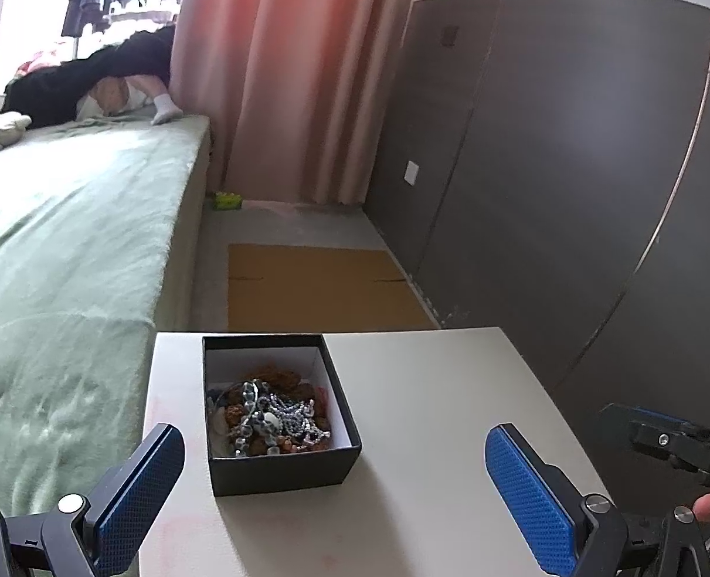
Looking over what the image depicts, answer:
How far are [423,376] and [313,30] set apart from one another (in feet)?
5.127

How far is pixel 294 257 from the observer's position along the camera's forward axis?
4.596 feet

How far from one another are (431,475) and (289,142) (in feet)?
5.243

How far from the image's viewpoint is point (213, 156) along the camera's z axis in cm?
156.7

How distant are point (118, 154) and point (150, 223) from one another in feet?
1.706

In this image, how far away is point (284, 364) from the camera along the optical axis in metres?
0.304

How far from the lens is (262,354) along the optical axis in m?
0.296

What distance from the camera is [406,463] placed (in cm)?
28.3

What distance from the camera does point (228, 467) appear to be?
0.641 ft

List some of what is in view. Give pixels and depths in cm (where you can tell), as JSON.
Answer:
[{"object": "dark panelled wall", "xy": [564, 177], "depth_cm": 74.6}, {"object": "black box", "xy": [281, 465], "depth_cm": 20.9}, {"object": "white table", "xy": [447, 383], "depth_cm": 37.8}, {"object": "bed", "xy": [8, 265]}]

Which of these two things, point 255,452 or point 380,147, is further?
point 380,147

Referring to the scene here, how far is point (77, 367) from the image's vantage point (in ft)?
0.871

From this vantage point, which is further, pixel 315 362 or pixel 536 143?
pixel 536 143

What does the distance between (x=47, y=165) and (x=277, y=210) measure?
1.152 m

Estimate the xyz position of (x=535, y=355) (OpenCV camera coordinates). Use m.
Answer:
(0.459, 0.159, 0.819)

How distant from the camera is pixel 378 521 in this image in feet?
0.762

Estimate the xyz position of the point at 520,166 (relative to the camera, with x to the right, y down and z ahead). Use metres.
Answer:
(0.459, -0.343, 0.886)

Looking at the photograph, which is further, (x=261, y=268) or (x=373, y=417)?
(x=261, y=268)
